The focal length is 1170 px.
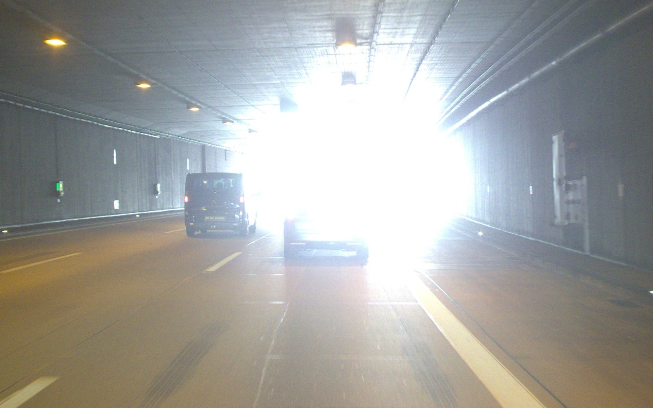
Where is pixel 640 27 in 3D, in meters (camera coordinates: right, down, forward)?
(4.94, -2.68, 18.23)

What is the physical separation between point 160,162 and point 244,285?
1798 inches

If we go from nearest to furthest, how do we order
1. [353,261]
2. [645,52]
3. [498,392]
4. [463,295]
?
[498,392], [463,295], [645,52], [353,261]

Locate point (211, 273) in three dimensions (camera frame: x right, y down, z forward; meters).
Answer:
(-2.03, 1.31, 20.83)

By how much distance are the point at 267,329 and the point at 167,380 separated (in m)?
3.41

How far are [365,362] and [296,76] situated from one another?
91.5ft

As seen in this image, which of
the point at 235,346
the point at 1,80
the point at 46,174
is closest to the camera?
the point at 235,346

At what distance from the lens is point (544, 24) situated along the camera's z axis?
2653 cm

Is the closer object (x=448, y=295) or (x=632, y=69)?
(x=448, y=295)

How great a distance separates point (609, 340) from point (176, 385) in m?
5.10

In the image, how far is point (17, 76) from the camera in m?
34.6

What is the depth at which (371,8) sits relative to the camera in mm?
23577

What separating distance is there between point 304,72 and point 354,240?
14306mm

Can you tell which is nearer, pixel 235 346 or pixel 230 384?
pixel 230 384

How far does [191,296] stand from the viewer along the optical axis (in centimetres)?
1646

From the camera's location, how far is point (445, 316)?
1414 centimetres

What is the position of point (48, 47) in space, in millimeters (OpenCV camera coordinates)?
(-6655, -3662, 28097)

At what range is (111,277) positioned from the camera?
19.6 meters

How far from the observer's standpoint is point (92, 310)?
14.4 m

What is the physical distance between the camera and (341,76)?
38.0 m

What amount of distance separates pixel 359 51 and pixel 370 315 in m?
15.7

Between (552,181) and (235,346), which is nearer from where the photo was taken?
(235,346)

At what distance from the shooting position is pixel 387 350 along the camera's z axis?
11.1m
